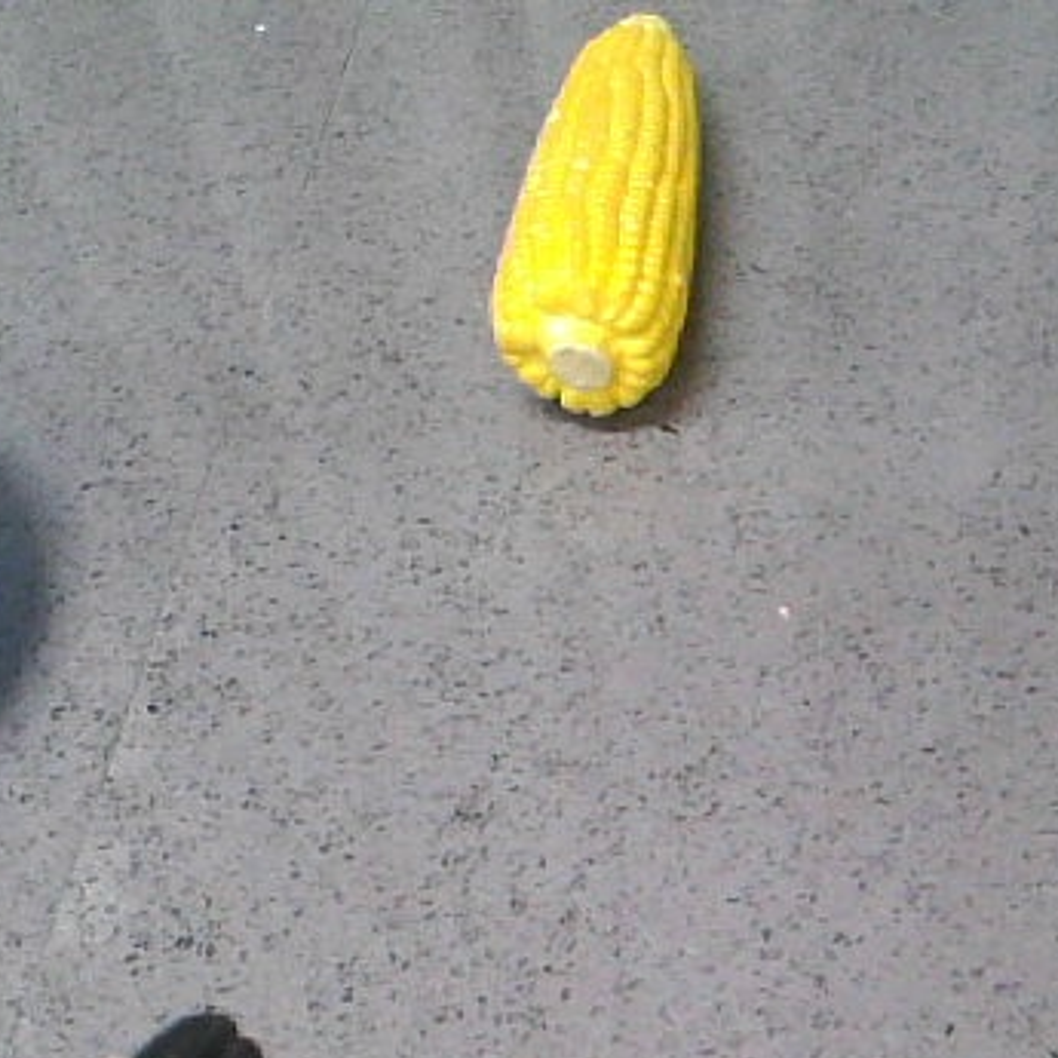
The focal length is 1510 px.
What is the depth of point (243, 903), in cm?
32.4
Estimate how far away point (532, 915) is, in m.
0.320
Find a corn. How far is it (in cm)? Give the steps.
Position in the image: (587, 299)
Edges: (523, 190), (695, 233)
Apparent span = √((695 - 523)² + (233 - 190)²) = 177 px
Real span ≈ 4.9 cm
Depth = focal length × real span / apparent span = 1510 × 4.9 / 177 = 41.8 cm
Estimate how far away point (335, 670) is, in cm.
36.4
